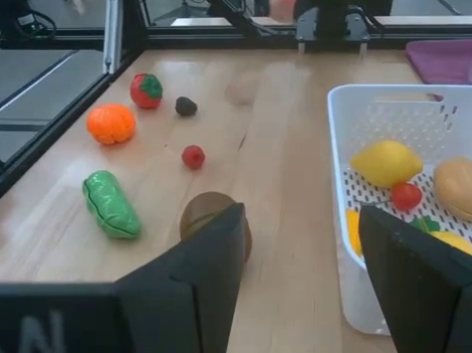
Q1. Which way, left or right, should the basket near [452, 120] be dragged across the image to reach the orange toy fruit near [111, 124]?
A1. Left

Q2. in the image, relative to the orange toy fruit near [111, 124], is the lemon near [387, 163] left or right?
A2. Right

